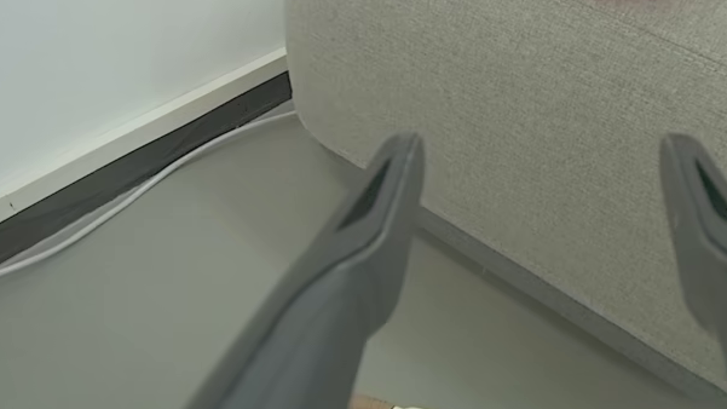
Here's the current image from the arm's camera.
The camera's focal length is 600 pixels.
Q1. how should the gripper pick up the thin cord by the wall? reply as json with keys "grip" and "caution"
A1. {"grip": "pinch it lightly between the fingertips", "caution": "lift slowly and don't yank, since it may be attached to something"}

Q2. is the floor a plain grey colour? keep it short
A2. yes, plain grey

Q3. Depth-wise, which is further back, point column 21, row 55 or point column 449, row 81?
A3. point column 21, row 55

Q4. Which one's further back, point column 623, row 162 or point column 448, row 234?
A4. point column 448, row 234

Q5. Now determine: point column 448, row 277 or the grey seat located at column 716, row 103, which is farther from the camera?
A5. point column 448, row 277

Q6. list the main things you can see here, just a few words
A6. gripper fingers, fabric furniture, white cable, wall with skirting, grey floor

